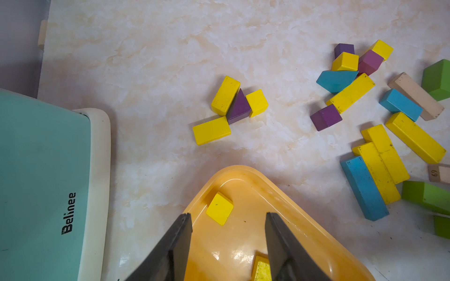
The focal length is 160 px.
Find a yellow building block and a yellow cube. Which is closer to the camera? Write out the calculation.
Yellow building block: pixel (366, 150), depth ≈ 26.3 cm
Yellow cube: pixel (219, 209), depth ≈ 22.1 cm
Comparison: 22.1 < 26.3
Closer: yellow cube
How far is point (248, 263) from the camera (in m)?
0.234
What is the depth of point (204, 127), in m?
0.264
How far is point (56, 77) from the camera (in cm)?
29.3
